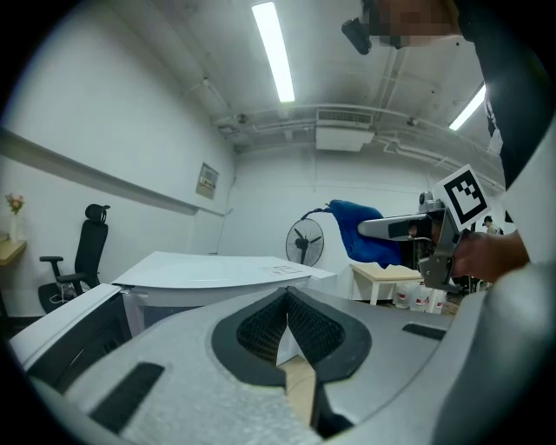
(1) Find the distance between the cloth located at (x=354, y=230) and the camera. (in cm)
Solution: Its depth is about 19.6cm.
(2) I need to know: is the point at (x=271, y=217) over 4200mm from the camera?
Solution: no
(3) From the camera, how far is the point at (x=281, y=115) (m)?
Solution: 1.933m from the camera.
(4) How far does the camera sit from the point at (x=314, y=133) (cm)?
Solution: It's about 224.1cm away.
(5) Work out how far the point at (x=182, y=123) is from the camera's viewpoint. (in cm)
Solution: It's about 138.7cm away.
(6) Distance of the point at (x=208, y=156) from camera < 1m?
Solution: no
